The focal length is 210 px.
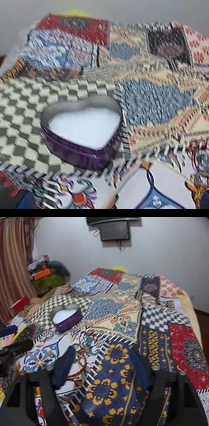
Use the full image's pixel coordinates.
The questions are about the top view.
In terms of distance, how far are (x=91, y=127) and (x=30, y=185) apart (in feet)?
0.318

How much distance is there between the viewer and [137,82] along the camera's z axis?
0.355 metres

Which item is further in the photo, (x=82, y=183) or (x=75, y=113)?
(x=75, y=113)

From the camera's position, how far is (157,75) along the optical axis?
16.09 inches

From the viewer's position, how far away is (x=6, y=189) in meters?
0.179

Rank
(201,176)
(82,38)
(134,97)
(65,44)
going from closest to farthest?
(201,176), (134,97), (65,44), (82,38)

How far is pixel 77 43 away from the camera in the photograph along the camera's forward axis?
0.610 meters

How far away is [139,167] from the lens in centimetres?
19.7

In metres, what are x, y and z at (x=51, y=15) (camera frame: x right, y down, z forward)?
(-0.203, -0.342, 0.745)

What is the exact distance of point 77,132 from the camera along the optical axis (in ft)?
0.791

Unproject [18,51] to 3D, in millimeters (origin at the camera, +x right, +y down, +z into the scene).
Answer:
(-234, -151, 540)

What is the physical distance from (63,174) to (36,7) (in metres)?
1.390

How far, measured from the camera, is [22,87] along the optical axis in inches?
12.66

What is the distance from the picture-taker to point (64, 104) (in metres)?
0.275

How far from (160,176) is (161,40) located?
65.1 centimetres

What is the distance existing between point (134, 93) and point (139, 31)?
1.653 feet

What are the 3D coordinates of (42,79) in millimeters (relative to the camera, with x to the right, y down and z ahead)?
(-104, -43, 348)

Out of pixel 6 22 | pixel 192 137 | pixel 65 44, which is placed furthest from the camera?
pixel 6 22

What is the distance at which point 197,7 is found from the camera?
4.410ft

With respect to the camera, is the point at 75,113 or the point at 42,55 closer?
the point at 75,113

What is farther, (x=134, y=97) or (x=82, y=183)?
(x=134, y=97)

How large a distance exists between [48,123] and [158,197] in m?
0.155

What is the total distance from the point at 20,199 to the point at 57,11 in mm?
1455
